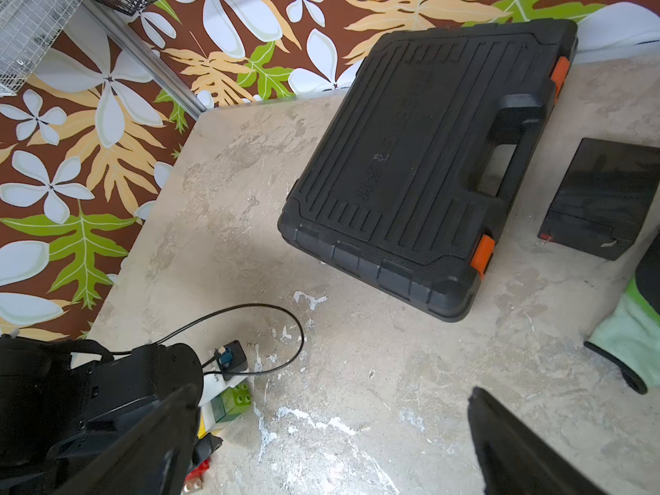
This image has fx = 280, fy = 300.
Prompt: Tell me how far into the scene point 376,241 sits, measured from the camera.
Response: 32.9 cm

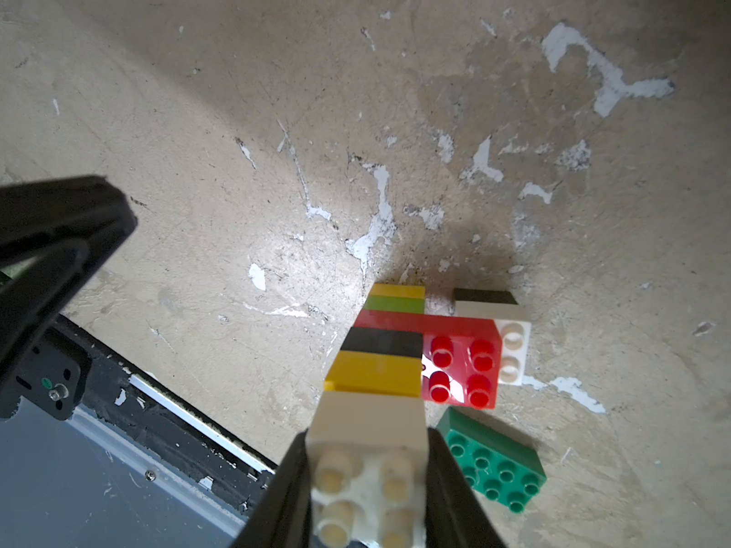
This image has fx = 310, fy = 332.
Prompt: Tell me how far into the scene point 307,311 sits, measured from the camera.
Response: 20.5 cm

